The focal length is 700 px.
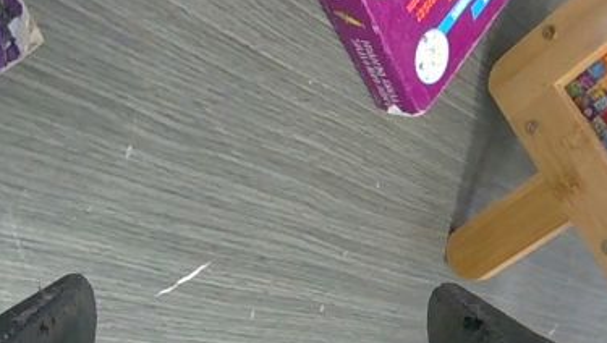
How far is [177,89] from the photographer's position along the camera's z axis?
24.4 cm

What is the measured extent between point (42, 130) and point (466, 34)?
0.191 metres

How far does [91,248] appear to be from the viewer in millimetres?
231

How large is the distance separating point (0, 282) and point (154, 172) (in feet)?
0.206

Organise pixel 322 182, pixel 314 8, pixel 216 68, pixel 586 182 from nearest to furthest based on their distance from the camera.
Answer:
pixel 216 68
pixel 314 8
pixel 322 182
pixel 586 182

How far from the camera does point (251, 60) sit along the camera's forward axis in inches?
10.44

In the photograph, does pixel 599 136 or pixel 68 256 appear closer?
pixel 68 256

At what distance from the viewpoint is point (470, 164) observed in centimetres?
38.8

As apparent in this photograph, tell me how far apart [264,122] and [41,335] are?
17.5cm

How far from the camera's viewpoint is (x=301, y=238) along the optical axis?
0.997 ft

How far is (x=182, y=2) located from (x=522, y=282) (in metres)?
0.316

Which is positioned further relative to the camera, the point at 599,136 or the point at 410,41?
the point at 599,136

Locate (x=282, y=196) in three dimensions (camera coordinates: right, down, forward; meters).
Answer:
(-0.009, 0.011, 0.291)

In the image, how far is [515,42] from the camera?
396 millimetres

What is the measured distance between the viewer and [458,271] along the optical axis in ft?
1.261

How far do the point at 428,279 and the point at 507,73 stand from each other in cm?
11.5

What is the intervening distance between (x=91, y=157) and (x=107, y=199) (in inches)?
0.62

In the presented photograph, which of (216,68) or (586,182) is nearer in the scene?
(216,68)

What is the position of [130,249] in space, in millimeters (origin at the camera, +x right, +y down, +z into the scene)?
(-61, 28, 242)

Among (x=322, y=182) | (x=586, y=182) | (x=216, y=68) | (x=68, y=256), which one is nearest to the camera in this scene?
(x=68, y=256)

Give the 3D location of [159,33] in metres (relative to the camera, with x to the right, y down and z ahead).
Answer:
(-0.049, -0.046, 0.235)

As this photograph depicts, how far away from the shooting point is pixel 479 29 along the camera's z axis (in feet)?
1.058

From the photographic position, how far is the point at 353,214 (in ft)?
1.065
